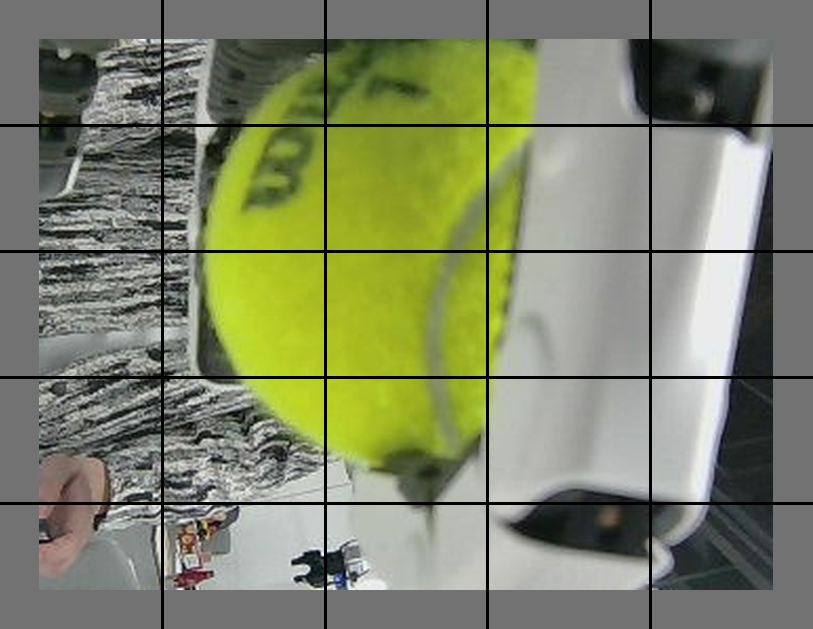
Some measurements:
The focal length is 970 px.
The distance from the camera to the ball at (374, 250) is 0.103 meters.
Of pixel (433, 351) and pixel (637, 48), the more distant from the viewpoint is pixel (433, 351).
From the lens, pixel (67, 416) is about 0.994 meters away.
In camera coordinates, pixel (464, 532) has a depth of 0.089 meters.
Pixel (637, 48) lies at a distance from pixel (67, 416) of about 1.001 meters.
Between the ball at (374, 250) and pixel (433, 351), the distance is 0.013 meters.
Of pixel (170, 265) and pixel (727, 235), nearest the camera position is pixel (727, 235).
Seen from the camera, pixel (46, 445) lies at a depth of 0.982 meters.
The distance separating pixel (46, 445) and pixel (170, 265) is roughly 0.233 meters.
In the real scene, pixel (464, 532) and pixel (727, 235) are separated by 0.034 meters, point to point.
